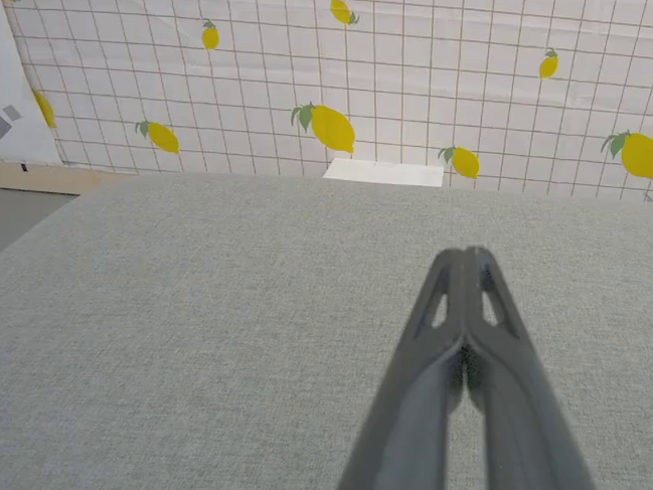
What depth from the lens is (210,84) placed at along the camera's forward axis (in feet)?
3.087

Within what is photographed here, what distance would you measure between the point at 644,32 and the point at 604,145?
0.660 ft

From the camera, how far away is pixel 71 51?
97.1 cm

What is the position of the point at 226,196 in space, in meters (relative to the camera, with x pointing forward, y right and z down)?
(0.432, -0.079, -0.041)

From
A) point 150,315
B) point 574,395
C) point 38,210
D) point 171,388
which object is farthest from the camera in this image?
point 38,210

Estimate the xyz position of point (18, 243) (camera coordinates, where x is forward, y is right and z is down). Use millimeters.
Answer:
(422, -226, -2)

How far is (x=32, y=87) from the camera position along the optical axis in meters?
1.036

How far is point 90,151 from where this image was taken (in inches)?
43.16

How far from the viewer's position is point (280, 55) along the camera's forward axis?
2.876ft

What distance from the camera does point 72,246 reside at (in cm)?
39.3

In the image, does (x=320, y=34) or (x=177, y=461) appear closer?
(x=177, y=461)

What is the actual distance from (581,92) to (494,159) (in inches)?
7.68

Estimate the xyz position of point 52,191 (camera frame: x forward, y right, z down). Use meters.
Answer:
(1.184, -0.569, -0.116)

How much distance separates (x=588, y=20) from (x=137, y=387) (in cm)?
79.4

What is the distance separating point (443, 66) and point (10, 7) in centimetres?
75.1

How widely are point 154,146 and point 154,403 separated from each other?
0.879m

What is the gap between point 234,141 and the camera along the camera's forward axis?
3.281 ft

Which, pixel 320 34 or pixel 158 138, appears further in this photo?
pixel 158 138

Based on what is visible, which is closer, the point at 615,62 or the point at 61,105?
the point at 615,62

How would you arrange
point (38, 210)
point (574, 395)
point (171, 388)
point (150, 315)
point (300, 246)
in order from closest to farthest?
point (574, 395) < point (171, 388) < point (150, 315) < point (300, 246) < point (38, 210)

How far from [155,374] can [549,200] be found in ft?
1.038

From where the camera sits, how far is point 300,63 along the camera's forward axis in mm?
875

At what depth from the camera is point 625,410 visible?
0.210 m
